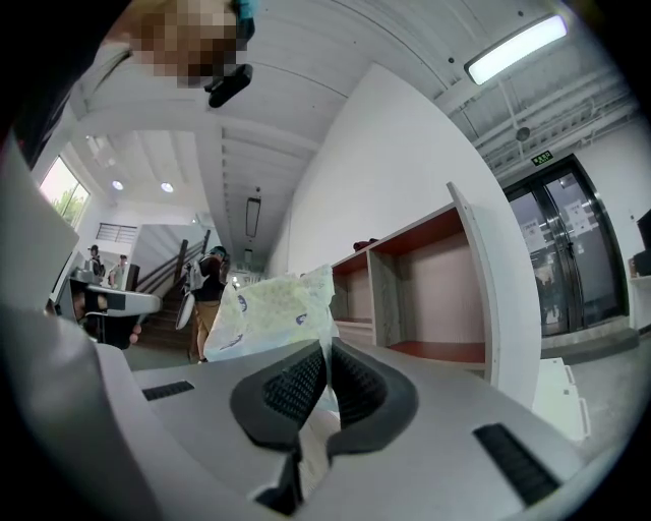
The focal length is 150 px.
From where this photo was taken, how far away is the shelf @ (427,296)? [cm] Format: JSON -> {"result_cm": 38.8}
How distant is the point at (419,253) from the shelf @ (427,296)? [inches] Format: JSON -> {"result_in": 5.2}
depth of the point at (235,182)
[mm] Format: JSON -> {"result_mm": 2170}
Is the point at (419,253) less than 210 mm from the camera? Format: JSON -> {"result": false}
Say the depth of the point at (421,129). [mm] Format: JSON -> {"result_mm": 442}
